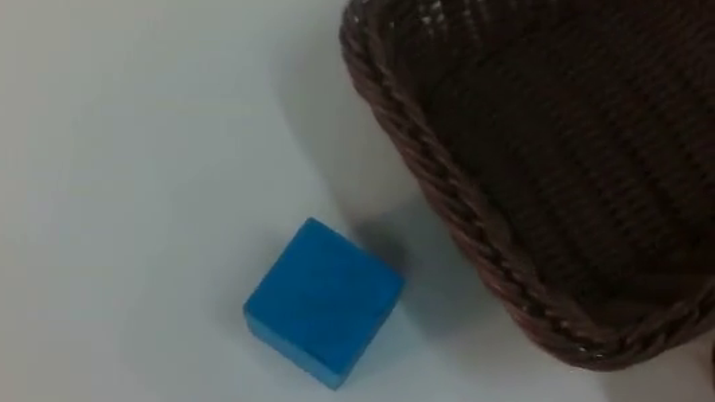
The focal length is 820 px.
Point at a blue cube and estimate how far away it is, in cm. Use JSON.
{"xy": [325, 299], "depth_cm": 33.2}
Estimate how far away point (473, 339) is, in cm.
37.3
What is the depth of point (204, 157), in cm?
40.5
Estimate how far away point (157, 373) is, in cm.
37.5
